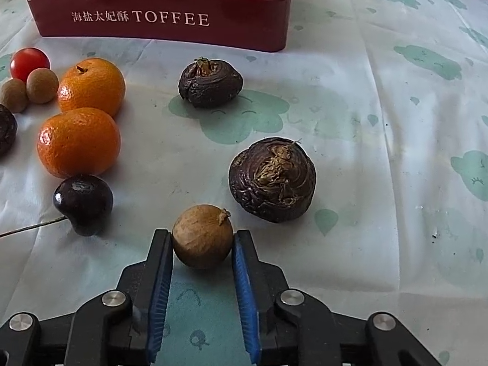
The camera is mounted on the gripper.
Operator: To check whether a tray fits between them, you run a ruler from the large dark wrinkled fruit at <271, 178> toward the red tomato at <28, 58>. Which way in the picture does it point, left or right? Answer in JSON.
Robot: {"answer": "left"}
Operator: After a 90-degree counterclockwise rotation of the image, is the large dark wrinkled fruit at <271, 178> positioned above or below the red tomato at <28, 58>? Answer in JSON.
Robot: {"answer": "above"}
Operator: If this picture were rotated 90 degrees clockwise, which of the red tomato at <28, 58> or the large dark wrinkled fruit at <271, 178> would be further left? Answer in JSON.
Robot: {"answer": "the large dark wrinkled fruit"}
